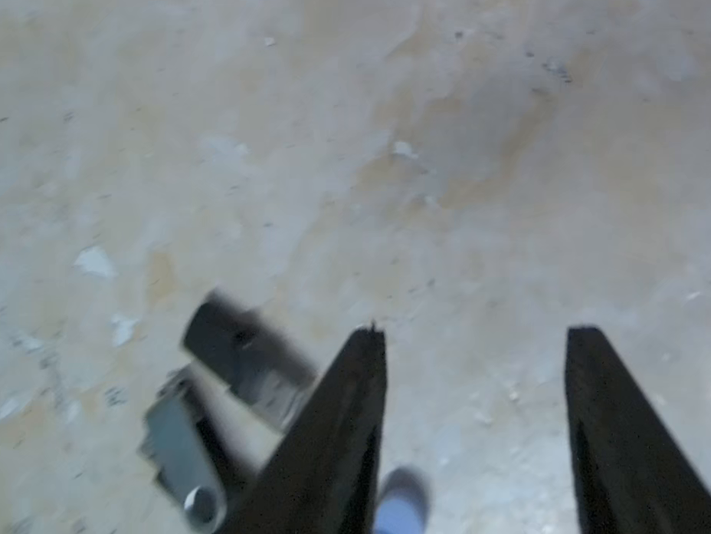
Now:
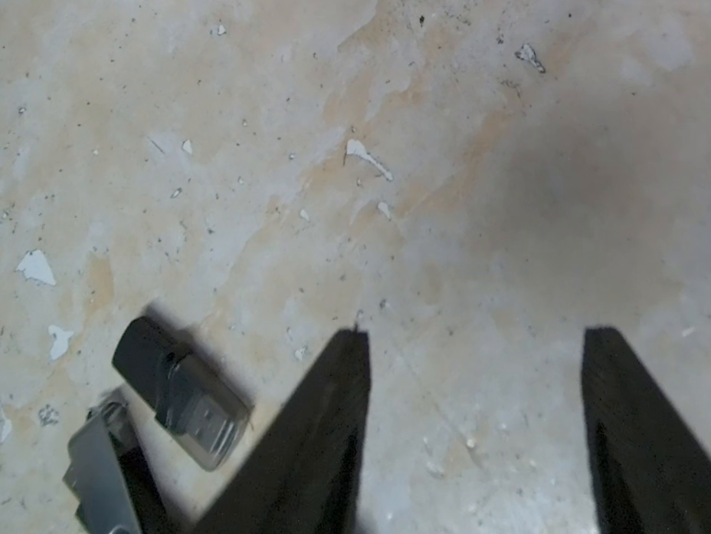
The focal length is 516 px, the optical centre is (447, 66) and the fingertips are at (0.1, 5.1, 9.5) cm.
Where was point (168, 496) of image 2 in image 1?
[237, 460]
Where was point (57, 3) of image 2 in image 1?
[101, 14]
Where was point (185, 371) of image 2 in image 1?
[254, 348]
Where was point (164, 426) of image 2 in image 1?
[236, 397]
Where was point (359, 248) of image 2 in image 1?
[409, 236]
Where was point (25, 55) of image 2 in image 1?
[70, 64]
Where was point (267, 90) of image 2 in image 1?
[316, 97]
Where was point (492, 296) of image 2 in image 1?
[528, 273]
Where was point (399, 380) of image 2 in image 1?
[448, 348]
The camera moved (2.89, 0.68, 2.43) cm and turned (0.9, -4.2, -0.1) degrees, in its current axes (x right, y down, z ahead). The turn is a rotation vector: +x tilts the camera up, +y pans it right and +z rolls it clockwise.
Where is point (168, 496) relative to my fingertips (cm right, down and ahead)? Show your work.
Match in image 1: (237, 460)
Lens distortion: small
Corrected for the turn = (237, 460) rotated by (-0.9, 4.2, 0.1) degrees = (277, 462)
Shift in x = 277 - 168 = 109 px
Pixels from centre = 277 - 447 = -170 px
Depth = (focal length × move right - pixels from centre × move ahead) / shift = (516 × 2.89 - (-170) × 2.43) / 109 = (1491.24 - (-413.1)) / 109 = 1904.34 / 109 = 17.5 cm
Right of the camera ≈ -9.6 cm
Down from the camera ≈ 13.7 cm
Offset = (right, down, depth) - fingertips = (-9.6, 13.7, 17.5) - (0.1, 5.1, 9.5) = (-9.7, 8.6, 8.0) cm
Would the fingertips close on that exact spot? no
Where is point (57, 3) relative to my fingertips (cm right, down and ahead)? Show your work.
Match in image 1: (101, 14)
Lens distortion: small
Corrected for the turn = (101, 14) rotated by (-0.9, 4.2, 0.1) degrees = (154, 24)
Shift in x = 154 - 57 = 97 px
Pixels from centre = 154 - 447 = -293 px
Depth = (focal length × move right - pixels from centre × move ahead) / shift = (516 × 2.89 - (-293) × 2.43) / 97 = (1491.24 - (-711.99)) / 97 = 2203.23 / 97 = 22.7 cm
Right of the camera ≈ -17.2 cm
Down from the camera ≈ -2.6 cm
Offset = (right, down, depth) - fingertips = (-17.2, -2.6, 22.7) - (0.1, 5.1, 9.5) = (-17.3, -7.7, 13.2) cm
Would the fingertips close on that exact spot? no
